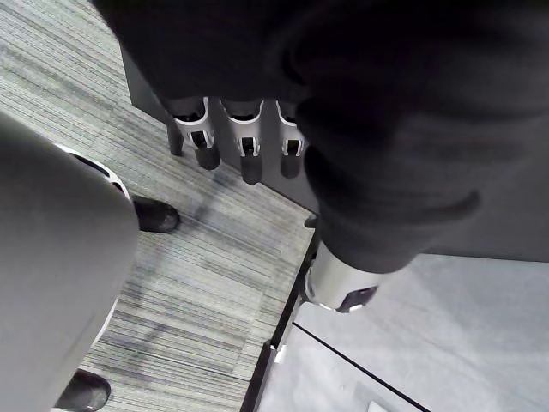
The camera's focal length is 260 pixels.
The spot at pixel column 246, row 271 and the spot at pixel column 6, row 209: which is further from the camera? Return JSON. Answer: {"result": "spot at pixel column 246, row 271"}
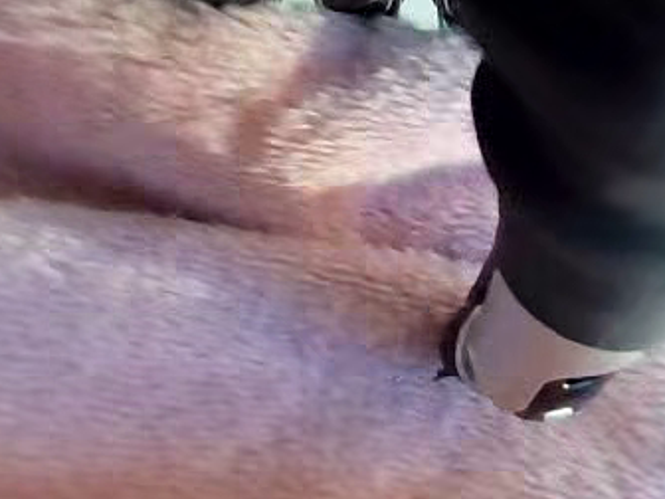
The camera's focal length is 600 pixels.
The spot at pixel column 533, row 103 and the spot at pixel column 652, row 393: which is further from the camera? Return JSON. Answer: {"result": "spot at pixel column 652, row 393"}
